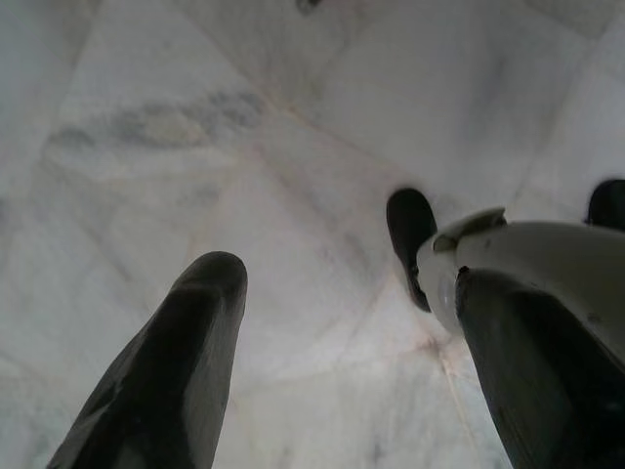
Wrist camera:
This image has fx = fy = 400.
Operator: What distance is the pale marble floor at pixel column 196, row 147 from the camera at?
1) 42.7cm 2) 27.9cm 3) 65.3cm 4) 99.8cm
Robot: 3
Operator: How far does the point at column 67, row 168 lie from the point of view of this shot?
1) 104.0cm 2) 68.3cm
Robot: 2
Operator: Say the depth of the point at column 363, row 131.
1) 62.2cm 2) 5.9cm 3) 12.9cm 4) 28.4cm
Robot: 1
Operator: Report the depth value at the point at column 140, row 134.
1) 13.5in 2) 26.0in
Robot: 2
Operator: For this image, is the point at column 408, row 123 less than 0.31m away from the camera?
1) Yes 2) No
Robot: 2
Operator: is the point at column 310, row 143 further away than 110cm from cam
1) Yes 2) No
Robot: 2
